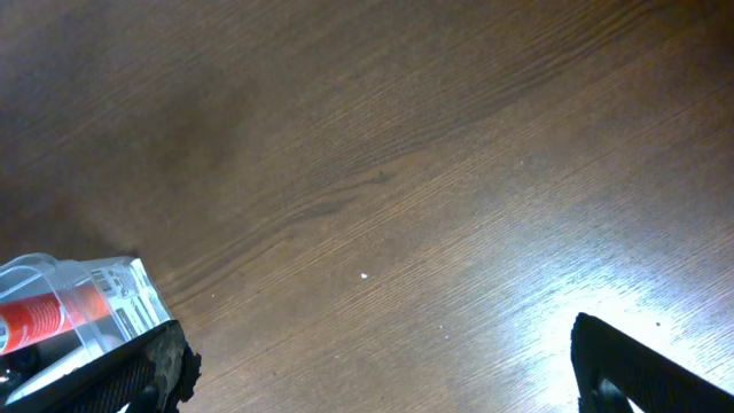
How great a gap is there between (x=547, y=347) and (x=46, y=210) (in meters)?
0.452

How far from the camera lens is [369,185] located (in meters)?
0.317

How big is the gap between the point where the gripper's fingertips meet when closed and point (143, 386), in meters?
0.049

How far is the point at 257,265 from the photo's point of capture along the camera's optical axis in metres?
0.320

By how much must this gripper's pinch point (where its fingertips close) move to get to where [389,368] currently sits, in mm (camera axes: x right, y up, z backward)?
(22, -104, -221)

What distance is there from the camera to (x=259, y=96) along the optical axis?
321 millimetres

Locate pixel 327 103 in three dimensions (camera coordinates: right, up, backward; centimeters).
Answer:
(-3.1, 8.7, -31.9)

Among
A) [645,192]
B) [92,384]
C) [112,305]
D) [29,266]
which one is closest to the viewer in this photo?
[92,384]

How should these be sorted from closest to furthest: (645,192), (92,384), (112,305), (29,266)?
1. (92,384)
2. (29,266)
3. (112,305)
4. (645,192)

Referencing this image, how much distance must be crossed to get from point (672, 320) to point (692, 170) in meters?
0.126

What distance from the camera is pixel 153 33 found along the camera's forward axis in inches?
12.83

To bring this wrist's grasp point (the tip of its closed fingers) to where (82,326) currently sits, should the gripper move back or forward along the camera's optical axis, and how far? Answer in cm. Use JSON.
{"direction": "forward", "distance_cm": 13.4}

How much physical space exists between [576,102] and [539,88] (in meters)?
0.033

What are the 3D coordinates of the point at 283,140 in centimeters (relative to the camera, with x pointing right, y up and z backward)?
(-6.9, 5.5, -32.0)

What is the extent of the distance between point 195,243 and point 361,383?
7.37 inches

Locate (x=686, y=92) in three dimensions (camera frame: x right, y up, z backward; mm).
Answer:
(270, 94, -308)

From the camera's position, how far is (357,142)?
318 mm

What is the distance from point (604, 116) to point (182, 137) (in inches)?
14.23

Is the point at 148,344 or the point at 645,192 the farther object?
the point at 645,192

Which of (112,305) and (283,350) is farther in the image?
(283,350)

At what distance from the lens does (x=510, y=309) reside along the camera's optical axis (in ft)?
1.024

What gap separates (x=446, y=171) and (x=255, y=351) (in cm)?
22.5

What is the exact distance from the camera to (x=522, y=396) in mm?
311

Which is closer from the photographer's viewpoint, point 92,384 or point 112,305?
point 92,384

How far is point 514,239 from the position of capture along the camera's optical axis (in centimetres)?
31.3

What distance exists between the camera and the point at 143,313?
288 mm

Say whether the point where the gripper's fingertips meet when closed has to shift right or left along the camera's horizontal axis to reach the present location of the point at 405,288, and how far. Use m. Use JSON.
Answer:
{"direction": "right", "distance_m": 0.036}
